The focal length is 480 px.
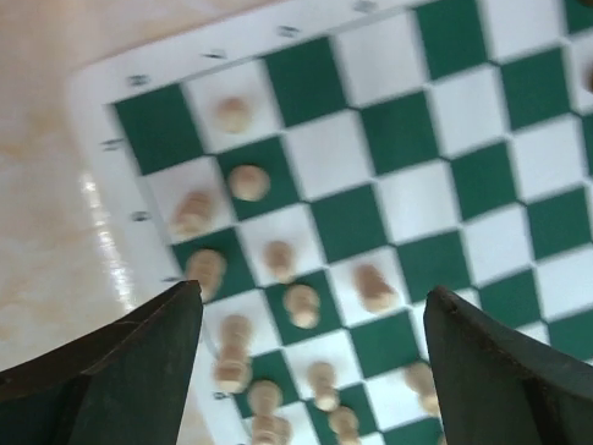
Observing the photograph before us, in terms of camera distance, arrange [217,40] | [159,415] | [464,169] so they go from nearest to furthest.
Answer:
1. [159,415]
2. [217,40]
3. [464,169]

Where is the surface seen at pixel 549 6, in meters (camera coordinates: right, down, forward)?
(0.123, -0.105, 0.230)

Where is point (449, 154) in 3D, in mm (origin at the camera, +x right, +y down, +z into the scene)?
(79, -35, 244)

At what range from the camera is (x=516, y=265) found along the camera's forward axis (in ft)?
0.856

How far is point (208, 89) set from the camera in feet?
0.756

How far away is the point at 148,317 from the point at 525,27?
223 mm

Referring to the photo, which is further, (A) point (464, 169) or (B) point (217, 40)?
(A) point (464, 169)

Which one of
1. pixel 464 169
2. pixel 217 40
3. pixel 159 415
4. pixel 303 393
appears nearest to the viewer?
pixel 159 415

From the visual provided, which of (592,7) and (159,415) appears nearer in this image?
(159,415)

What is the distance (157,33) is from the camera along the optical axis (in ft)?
0.735

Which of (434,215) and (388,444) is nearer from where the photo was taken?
(434,215)

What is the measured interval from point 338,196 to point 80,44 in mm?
141

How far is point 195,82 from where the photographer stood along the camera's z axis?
9.03 inches

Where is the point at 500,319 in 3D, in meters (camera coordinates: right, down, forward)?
(0.117, 0.056, 0.268)

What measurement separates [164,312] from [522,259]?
21.3 cm

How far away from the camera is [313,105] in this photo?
23.5cm

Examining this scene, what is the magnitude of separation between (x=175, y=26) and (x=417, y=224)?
0.504 ft

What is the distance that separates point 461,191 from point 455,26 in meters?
0.081

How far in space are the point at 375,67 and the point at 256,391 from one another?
0.595ft

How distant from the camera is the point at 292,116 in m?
0.236

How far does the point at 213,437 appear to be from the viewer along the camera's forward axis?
0.905ft

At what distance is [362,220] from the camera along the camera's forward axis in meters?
0.250

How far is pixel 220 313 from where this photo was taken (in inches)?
10.13
